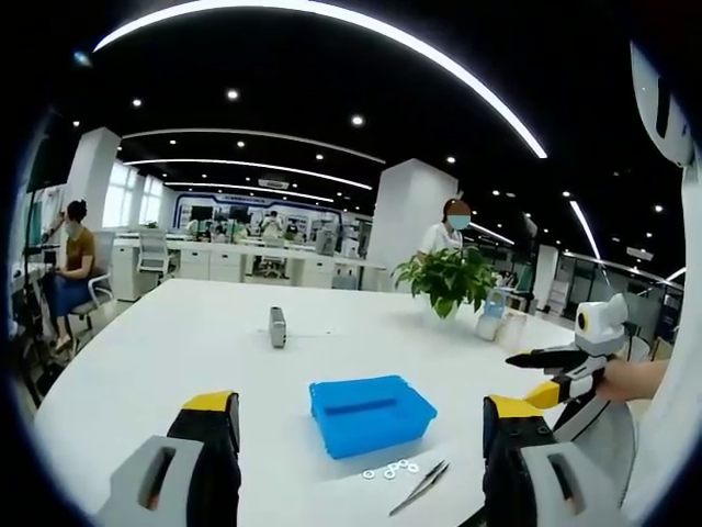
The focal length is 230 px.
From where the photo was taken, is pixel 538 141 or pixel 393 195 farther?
pixel 393 195

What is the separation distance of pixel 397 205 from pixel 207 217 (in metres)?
4.02

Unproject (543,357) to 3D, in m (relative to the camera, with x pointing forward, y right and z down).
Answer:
(0.241, 0.254, 0.103)

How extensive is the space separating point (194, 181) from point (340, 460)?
634.2 centimetres

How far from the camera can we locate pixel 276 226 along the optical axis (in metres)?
4.70

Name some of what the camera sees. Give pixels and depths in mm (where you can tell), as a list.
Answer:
- potted green plant (448, 281): 737 mm
- tweezers (420, 485)

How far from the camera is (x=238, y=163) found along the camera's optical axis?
3.54 metres

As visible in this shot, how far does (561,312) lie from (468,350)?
5.27 metres

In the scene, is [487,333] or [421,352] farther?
[487,333]

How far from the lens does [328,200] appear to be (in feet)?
16.78

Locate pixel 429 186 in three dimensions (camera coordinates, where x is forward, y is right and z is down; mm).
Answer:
(3051, 961, -1426)

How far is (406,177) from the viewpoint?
3.08 metres

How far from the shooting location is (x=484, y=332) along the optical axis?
79.4 cm

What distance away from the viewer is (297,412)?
12.66 inches

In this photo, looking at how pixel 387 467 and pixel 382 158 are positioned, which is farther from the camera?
pixel 382 158

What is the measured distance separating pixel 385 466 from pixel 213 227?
571.2 cm

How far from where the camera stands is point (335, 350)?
22.07 inches

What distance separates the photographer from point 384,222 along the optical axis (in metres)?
3.50
